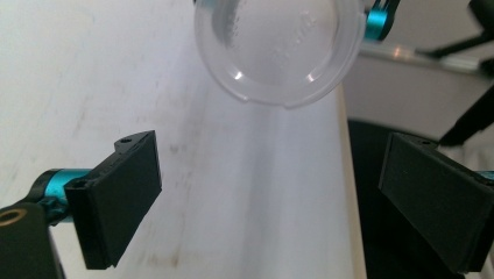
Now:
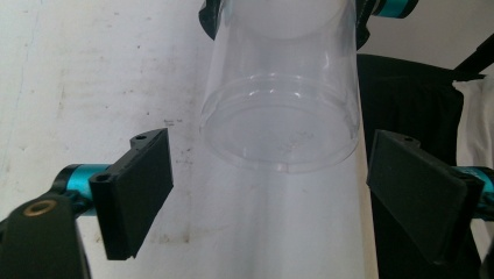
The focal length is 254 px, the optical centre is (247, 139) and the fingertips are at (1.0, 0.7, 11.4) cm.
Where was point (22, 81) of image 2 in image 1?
[49, 103]
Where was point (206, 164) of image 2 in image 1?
[204, 188]
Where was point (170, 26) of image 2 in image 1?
[187, 70]
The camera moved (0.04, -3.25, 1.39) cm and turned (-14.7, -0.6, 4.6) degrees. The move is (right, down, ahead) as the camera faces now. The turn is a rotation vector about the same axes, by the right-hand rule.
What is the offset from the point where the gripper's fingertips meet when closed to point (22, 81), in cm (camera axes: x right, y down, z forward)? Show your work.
Same point in image 1: (49, 103)
Lens distortion: small
With the camera's turn undone = (49, 103) rotated by (14.7, 0.6, -4.6) degrees = (36, 51)
Disparity in y = 51 − 81 = -30 px
Pixels from centre = 51 − 139 = -88 px
Depth = (focal length × move down − pixels from centre × move ahead) / disparity = (254 × (-3.25) − (-88) × 1.39) / (-30) = (-825.5 − (-122.32)) / (-30) = -703.18 / (-30) = 23.4 cm
Right of the camera ≈ -20.9 cm
Down from the camera ≈ -5.4 cm
From the fingertips = (right, down, depth) − fingertips = (-20.9, -5.4, 23.4) − (1.0, 0.7, 11.4) = (-21.9, -6.1, 12.0) cm
If I closed now, would that point be between the fingertips? no
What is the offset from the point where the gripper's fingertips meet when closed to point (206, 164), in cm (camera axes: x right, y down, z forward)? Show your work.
Same point in image 1: (204, 188)
Lens distortion: small
With the camera's turn undone = (204, 188) rotated by (14.7, 0.6, -4.6) degrees = (209, 125)
Disparity in y = 125 − 164 = -39 px
Pixels from centre = 125 − 139 = -14 px
Depth = (focal length × move down − pixels from centre × move ahead) / disparity = (254 × (-3.25) − (-14) × 1.39) / (-39) = (-825.5 − (-19.46)) / (-39) = -806.04 / (-39) = 20.7 cm
Right of the camera = (x − centre x) × depth / focal length = (206 − 247) × 20.7 / 254 = -3.3 cm
Down from the camera = (y − centre y) × depth / focal length = (164 − 139) × 20.7 / 254 = 2.0 cm
From the fingertips = (right, down, depth) − fingertips = (-3.3, 2.0, 20.7) − (1.0, 0.7, 11.4) = (-4.3, 1.3, 9.3) cm
If I closed now, would that point be between the fingertips? no
